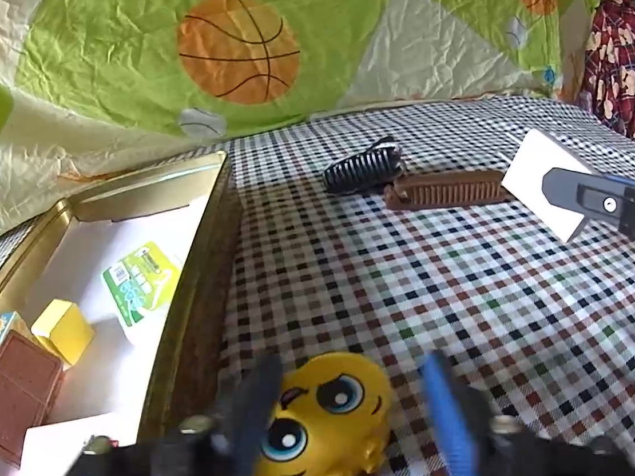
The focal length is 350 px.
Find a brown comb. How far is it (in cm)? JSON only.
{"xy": [457, 187], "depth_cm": 25.8}
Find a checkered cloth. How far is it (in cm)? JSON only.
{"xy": [581, 339], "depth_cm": 15.8}
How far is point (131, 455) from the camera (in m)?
0.066
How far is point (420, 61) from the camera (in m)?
0.460
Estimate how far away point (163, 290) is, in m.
0.166
